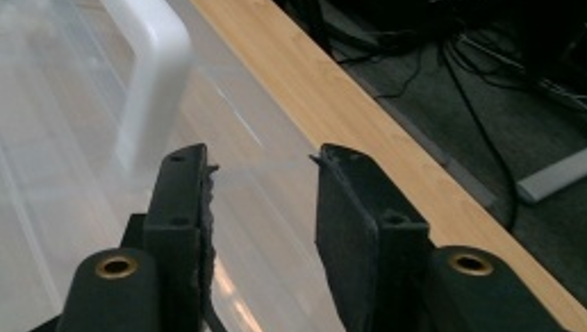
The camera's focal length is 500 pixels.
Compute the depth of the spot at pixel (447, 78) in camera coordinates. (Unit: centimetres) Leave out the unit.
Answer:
167.6
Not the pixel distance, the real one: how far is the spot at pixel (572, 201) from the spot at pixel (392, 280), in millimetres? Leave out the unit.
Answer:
1544
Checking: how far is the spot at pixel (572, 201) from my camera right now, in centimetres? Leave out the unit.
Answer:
144.2
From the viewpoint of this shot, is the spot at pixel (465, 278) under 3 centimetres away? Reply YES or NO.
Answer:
NO
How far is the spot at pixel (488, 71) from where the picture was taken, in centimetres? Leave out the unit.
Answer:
174.4
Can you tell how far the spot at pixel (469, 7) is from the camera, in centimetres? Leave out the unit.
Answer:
178.4
